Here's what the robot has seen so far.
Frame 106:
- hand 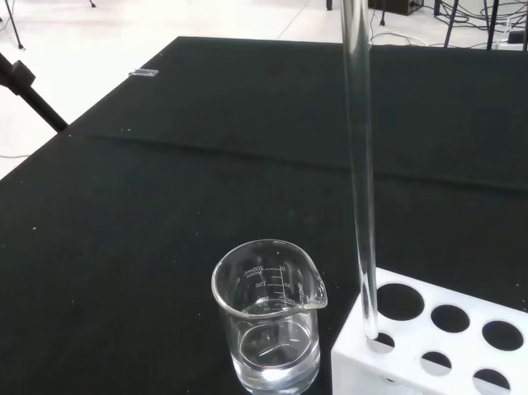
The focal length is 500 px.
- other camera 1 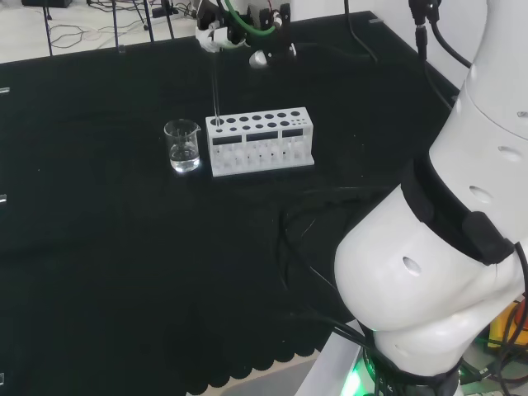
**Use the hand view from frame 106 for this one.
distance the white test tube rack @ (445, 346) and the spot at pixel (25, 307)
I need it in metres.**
Around 0.358 m.

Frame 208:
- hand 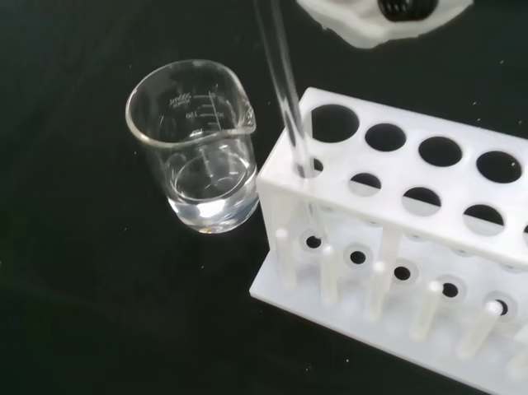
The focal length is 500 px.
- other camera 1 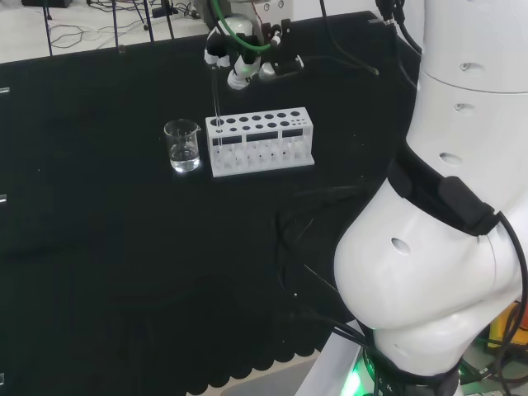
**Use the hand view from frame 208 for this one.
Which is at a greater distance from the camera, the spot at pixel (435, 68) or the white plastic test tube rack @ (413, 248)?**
The spot at pixel (435, 68).

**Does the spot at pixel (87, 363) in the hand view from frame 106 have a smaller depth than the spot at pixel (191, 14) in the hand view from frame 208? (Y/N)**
Y.

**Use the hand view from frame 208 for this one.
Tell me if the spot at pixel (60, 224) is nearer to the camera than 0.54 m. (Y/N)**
Y.

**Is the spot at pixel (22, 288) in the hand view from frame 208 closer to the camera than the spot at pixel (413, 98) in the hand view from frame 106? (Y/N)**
Y.

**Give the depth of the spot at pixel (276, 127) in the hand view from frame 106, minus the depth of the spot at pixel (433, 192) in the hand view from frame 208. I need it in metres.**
0.392 m.

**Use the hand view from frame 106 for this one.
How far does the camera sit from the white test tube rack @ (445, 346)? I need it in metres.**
Around 0.281 m.

